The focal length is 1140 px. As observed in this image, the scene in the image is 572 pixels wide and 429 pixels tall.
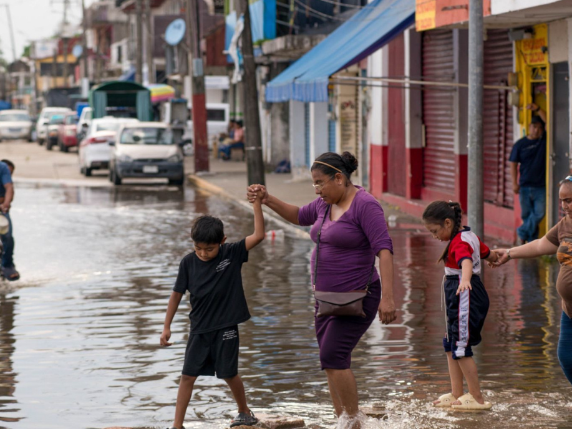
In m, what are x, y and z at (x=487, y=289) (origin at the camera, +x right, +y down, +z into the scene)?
(2.11, 0.78, 11.86)

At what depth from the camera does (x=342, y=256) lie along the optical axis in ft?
20.3

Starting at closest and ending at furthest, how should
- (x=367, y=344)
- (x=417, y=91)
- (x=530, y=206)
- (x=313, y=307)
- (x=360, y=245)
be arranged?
(x=360, y=245) < (x=367, y=344) < (x=313, y=307) < (x=530, y=206) < (x=417, y=91)

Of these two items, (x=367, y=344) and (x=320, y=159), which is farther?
(x=367, y=344)

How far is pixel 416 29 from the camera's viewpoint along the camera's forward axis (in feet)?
53.3

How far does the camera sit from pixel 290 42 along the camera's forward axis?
91.8 feet

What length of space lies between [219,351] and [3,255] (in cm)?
707

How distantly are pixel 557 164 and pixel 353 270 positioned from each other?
954 cm

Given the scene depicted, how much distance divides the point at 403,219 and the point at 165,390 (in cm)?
1192

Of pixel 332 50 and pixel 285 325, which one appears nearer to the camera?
pixel 285 325

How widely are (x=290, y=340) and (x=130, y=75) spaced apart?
210 feet

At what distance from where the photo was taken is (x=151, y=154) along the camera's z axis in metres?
28.8

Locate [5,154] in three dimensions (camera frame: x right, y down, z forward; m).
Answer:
(-11.47, -2.47, 47.00)

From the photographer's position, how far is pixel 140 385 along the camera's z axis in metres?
7.92

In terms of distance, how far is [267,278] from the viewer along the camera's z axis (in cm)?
1312

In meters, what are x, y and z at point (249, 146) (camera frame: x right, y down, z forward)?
(-0.68, -1.29, 21.54)

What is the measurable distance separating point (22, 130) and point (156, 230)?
45.5m

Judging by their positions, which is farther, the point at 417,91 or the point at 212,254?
the point at 417,91

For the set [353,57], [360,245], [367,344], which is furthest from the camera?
[353,57]

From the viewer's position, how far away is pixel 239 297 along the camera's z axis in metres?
6.56

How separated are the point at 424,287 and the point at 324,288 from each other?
6066mm

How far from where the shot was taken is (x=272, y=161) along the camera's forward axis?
3430 cm

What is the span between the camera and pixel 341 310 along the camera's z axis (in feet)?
20.1
